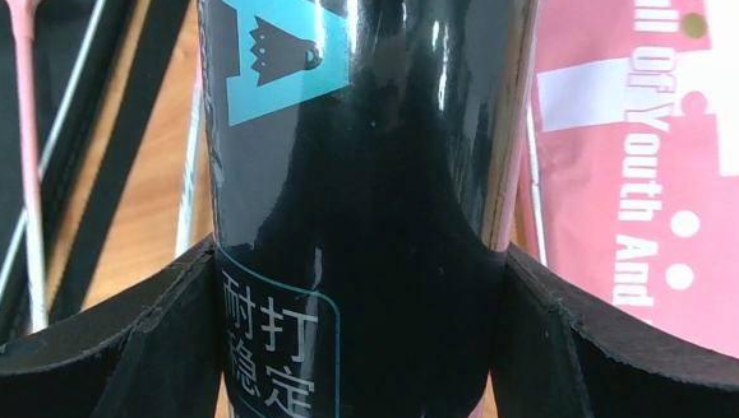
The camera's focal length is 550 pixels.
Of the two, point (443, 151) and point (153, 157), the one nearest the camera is point (443, 151).
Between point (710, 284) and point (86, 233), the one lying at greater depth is point (86, 233).
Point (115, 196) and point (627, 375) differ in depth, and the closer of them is point (627, 375).
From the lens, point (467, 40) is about 8.4 centimetres away.
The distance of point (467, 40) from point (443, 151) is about 1.8 centimetres.
